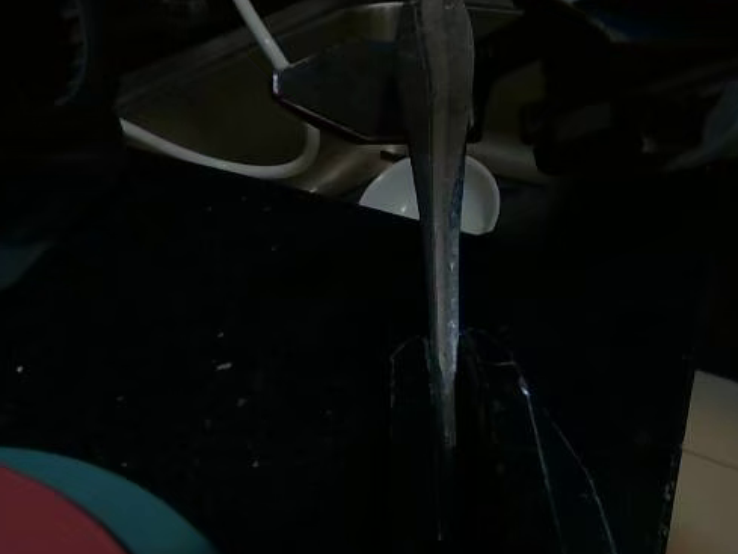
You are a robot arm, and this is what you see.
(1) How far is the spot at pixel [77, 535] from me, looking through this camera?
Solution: Estimated at 151 millimeters.
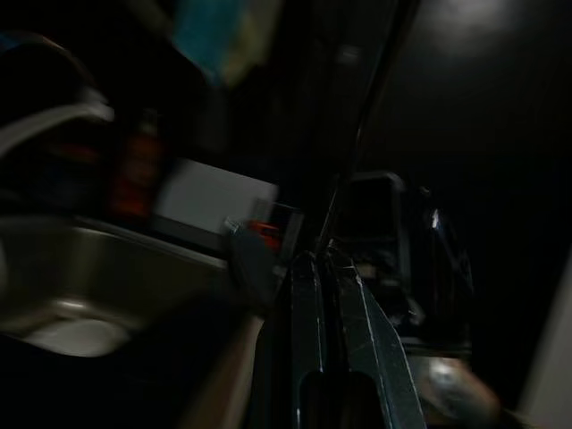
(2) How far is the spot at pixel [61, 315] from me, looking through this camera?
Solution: Estimated at 711 millimeters.
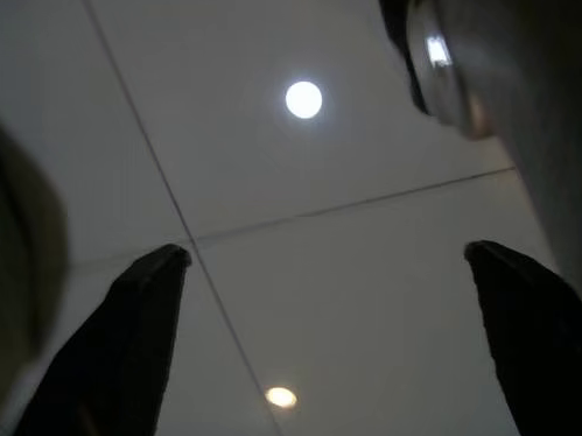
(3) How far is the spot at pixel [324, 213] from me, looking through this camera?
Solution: Estimated at 649 millimeters.
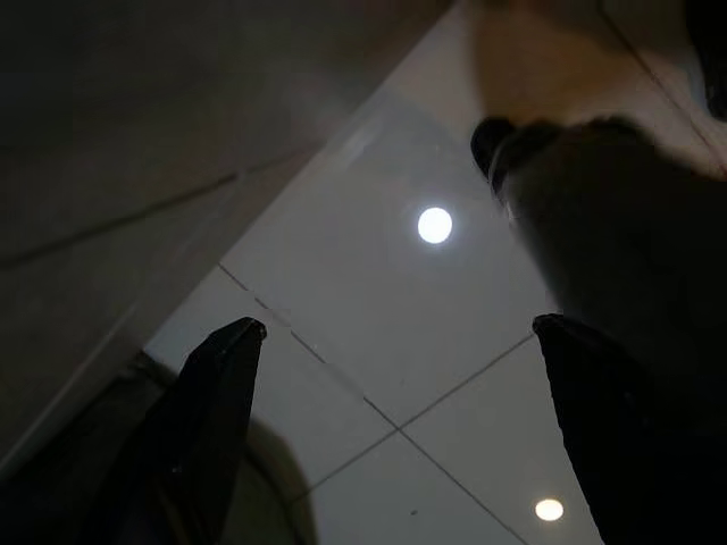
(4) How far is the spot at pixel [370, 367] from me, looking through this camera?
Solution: Estimated at 712 millimeters.
